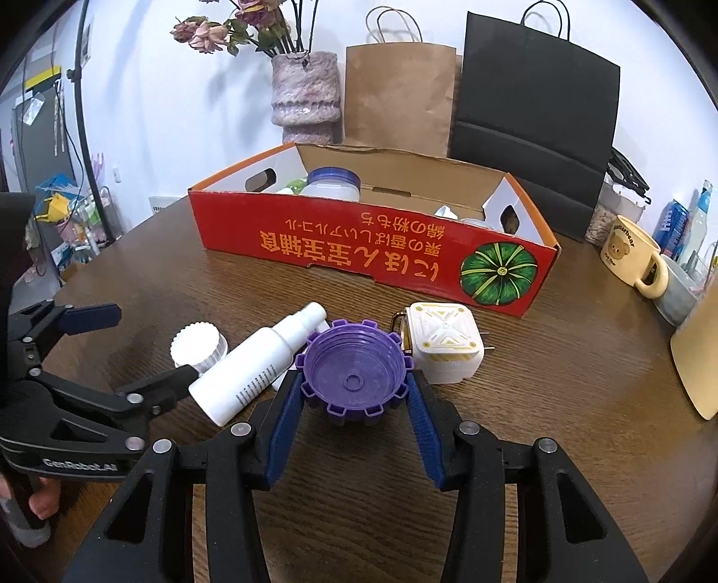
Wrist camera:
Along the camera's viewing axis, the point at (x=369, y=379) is 123 millimetres out.
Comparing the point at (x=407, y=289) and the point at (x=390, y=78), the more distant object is the point at (x=390, y=78).
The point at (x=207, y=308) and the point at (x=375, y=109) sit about 419 millimetres from each other.
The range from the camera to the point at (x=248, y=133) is 567 millimetres.
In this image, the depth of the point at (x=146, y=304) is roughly 200 millimetres.
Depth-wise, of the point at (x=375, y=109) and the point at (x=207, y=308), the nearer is the point at (x=207, y=308).
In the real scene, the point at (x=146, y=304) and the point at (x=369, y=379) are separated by 215 millimetres, point to point.
